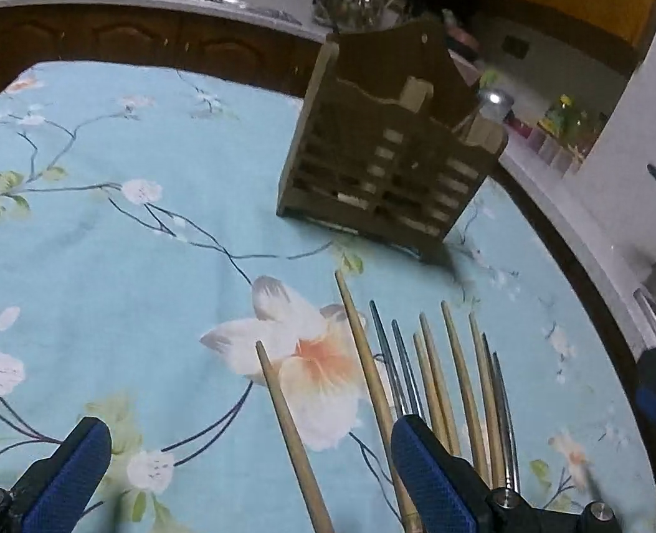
- Is it the case that pixel (79, 226) lies farther from the camera than pixel (458, 101)? Return a boolean.
- False
- Depth estimate for pixel (340, 417), please.
- 7.4 in.
- Say the depth of pixel (541, 131).
- 39.6 in.
